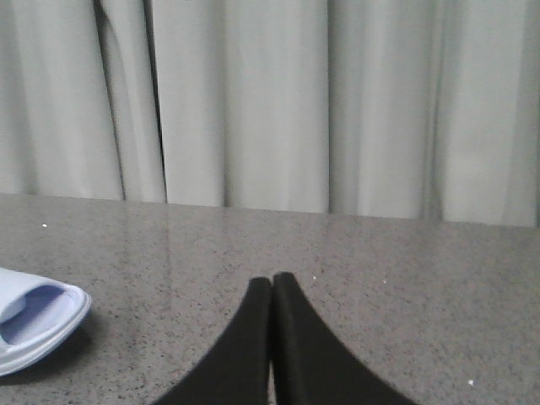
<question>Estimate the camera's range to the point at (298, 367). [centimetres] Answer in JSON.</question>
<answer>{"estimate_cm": 7}</answer>
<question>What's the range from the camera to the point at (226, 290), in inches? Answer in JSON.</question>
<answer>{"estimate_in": 16}</answer>
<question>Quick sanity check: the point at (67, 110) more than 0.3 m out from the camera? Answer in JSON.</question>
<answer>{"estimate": true}</answer>
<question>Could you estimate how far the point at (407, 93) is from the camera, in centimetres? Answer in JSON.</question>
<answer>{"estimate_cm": 57}</answer>
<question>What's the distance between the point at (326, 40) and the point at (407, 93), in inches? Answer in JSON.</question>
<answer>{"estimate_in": 5}</answer>
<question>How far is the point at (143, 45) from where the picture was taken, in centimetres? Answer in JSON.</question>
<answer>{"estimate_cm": 61}</answer>
